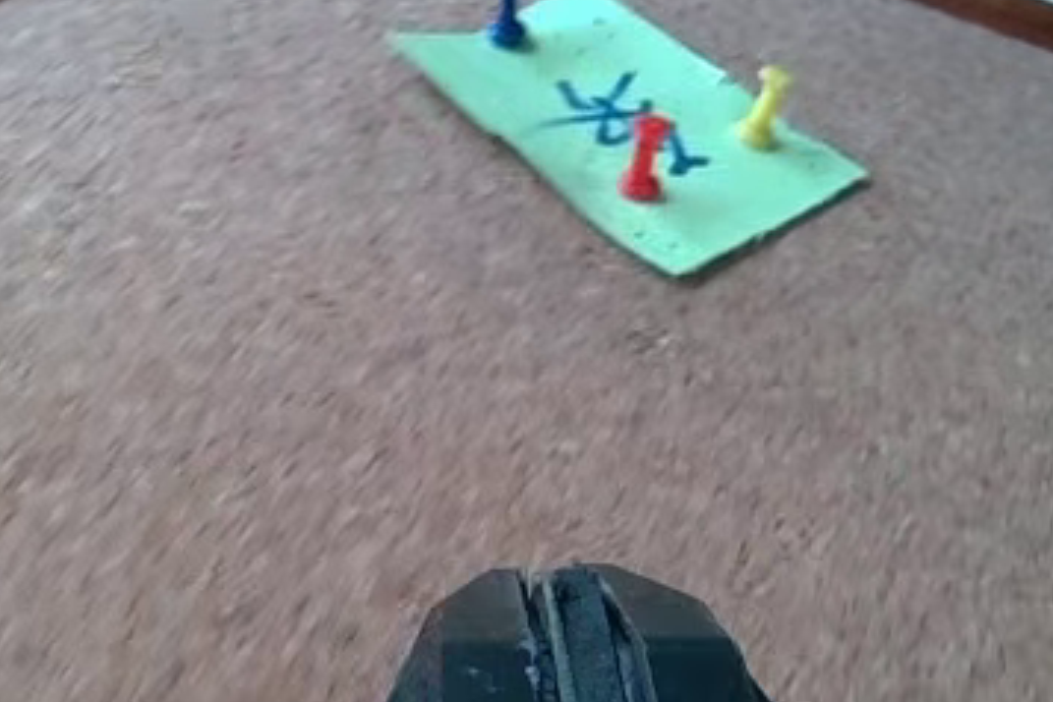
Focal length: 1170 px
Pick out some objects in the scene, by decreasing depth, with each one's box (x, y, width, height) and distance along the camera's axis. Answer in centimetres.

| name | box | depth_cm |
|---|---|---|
| yellow push pin | [737, 65, 56, 85] | 20.7 |
| red push pin | [619, 115, 56, 89] | 19.2 |

